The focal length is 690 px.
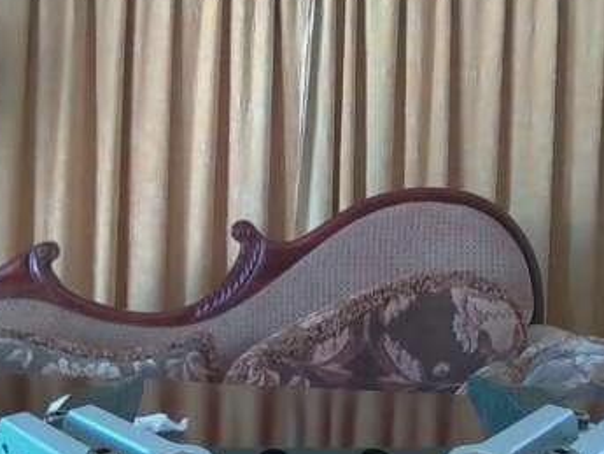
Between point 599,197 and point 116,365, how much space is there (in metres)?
1.738

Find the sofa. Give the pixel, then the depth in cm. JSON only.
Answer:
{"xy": [300, 307], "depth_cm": 179.2}

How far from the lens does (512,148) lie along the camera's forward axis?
2420mm

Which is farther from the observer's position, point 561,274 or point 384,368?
point 561,274

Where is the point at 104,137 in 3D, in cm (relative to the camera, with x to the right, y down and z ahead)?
(-69.4, -31.4, 238.0)

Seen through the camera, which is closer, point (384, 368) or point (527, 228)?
point (384, 368)

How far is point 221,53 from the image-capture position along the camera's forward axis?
2379 millimetres

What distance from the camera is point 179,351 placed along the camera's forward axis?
1.656 meters

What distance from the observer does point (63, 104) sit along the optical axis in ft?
7.795

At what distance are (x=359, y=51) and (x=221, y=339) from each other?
1.193 m

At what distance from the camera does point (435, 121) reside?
241.0 centimetres

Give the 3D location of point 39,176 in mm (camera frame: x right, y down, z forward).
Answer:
(-935, -181, 2403)

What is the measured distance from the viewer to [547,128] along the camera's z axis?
2380 mm

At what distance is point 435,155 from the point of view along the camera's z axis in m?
2.414

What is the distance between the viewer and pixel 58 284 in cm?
187.4

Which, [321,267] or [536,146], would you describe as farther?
[536,146]

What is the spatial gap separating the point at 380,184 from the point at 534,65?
66.9 centimetres

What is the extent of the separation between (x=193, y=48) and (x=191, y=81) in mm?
118
